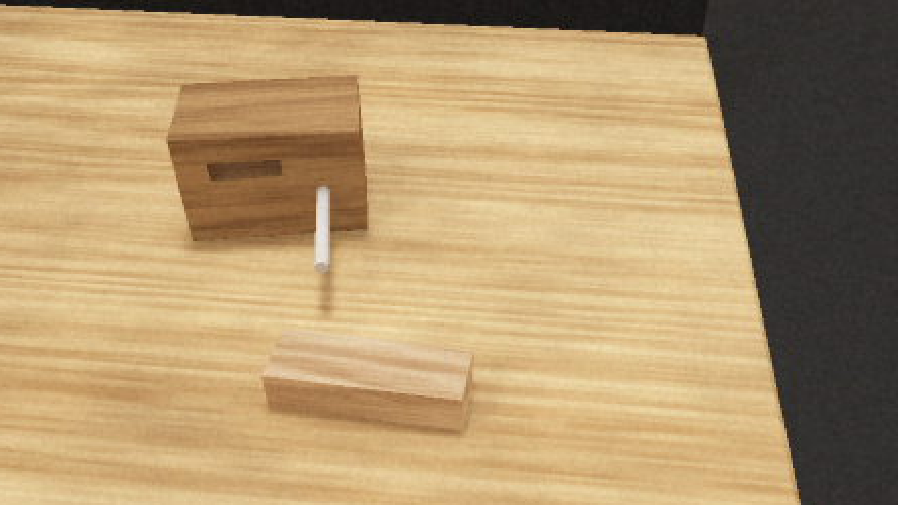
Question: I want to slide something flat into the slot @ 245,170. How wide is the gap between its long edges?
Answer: ~0.007m

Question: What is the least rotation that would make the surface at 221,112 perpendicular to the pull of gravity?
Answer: ~0°

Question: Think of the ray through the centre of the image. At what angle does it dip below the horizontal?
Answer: ~38°

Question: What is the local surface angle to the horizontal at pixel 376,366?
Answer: ~0°

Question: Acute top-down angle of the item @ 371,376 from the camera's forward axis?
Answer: ~79°

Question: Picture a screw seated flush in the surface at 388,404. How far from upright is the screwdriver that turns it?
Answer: ~90°

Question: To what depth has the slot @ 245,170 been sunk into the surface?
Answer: ~0.004m

